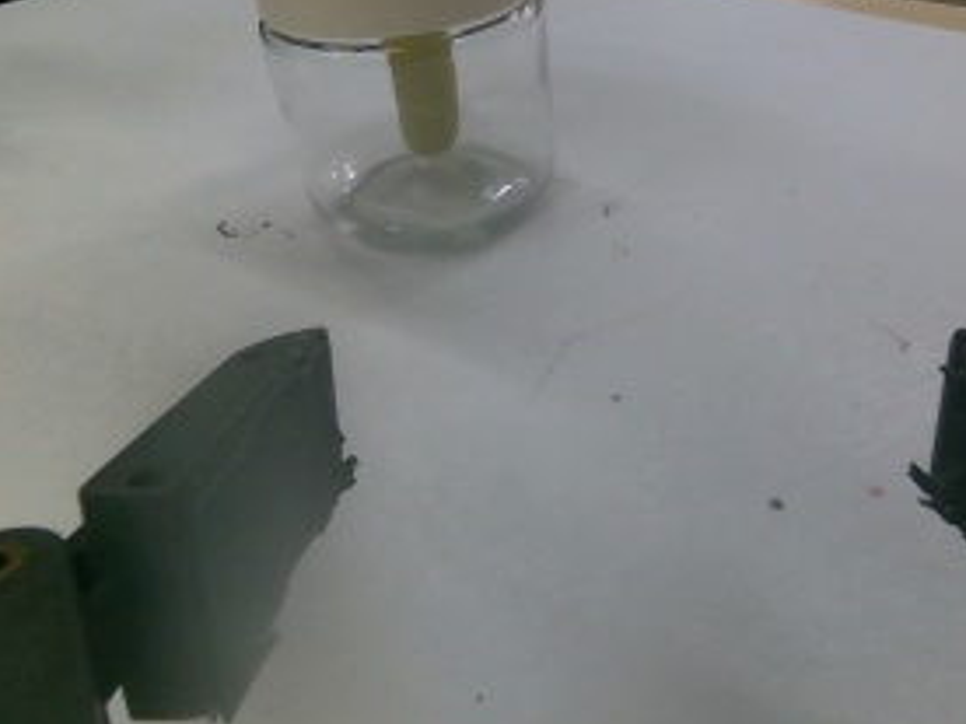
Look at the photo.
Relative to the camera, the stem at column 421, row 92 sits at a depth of 21.0 centimeters.
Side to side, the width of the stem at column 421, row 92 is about 1.6 centimeters.
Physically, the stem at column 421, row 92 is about 3.3 centimeters in length.
